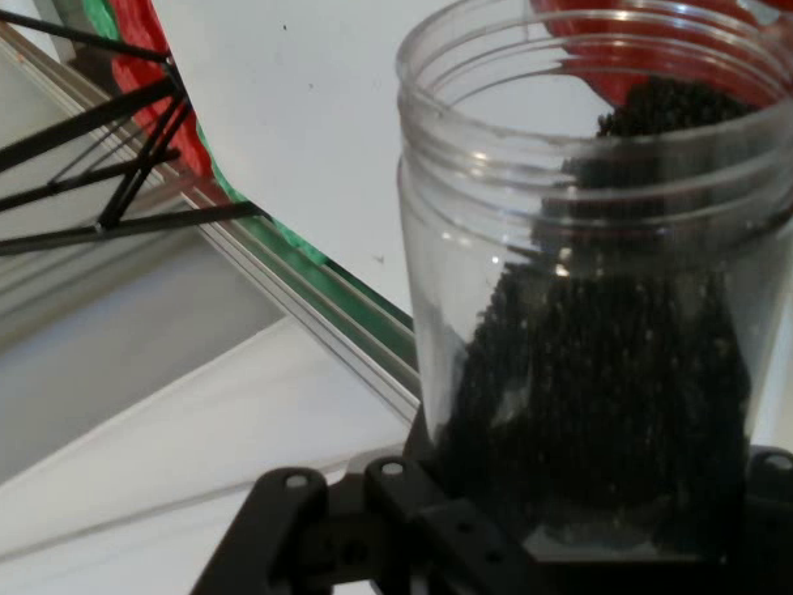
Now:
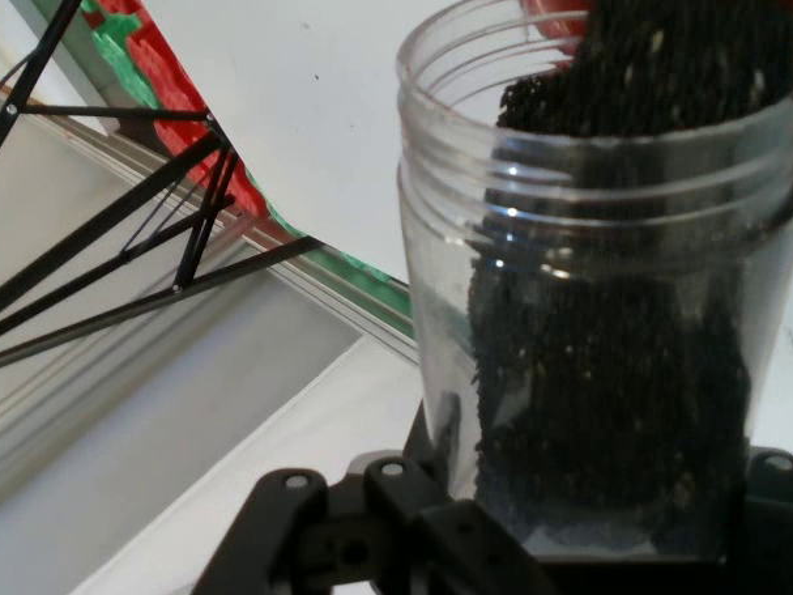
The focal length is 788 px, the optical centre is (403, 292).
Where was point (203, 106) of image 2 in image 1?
[164, 48]
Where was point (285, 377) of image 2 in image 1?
[197, 343]
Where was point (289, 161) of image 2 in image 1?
[243, 118]
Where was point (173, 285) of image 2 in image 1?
[95, 225]
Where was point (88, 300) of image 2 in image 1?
[3, 227]
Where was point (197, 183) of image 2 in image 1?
[142, 128]
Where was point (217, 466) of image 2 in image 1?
[107, 421]
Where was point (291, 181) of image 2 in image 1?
[242, 139]
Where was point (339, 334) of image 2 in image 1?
[262, 310]
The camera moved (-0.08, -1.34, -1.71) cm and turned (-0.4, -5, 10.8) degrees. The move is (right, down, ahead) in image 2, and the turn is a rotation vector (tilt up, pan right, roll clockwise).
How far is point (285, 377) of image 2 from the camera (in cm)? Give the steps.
Match in image 1: (197, 343)
Lens distortion: small
Without the rotation = (197, 343) rotated by (0.4, 5, -10.8) degrees = (281, 367)
Disparity in y = 367 − 377 = -10 px
Pixels from centre = 367 − 292 = 75 px
Depth = (focal length × move down − pixels from centre × move ahead) / disparity = (788 × (-1.34) − 75 × (-1.71)) / (-10) = (-1055.92 − (-128.25)) / (-10) = -927.67 / (-10) = 92.8 cm
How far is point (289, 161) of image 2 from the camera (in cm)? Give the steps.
Match in image 1: (243, 118)
Lens distortion: small
Without the rotation = (243, 118) rotated by (0.4, 5, -10.8) degrees = (283, 141)
Disparity in y = 141 − 161 = -20 px
Pixels from centre = 141 − 292 = -151 px
Depth = (focal length × move down − pixels from centre × move ahead) / disparity = (788 × (-1.34) − (-151) × (-1.71)) / (-20) = (-1055.92 − 258.21) / (-20) = -1314.13 / (-20) = 65.7 cm
